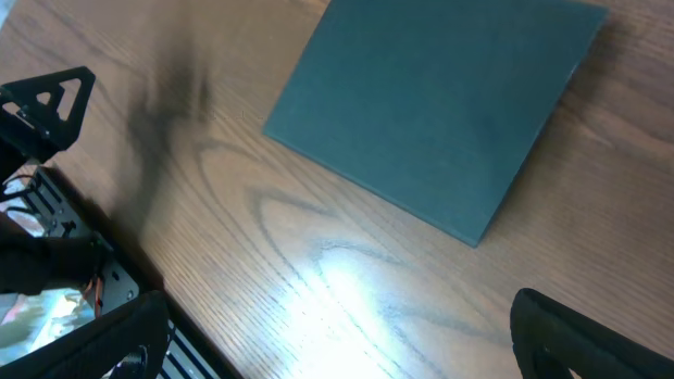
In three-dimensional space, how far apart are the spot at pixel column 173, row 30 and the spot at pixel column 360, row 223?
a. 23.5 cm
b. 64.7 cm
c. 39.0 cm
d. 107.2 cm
c.
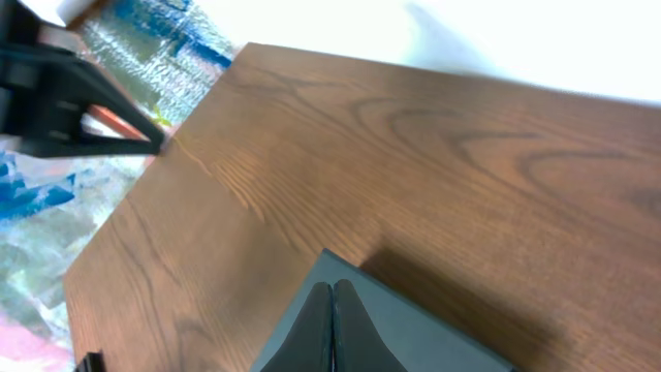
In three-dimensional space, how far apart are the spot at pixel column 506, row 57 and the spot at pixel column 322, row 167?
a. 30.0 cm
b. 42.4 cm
a.
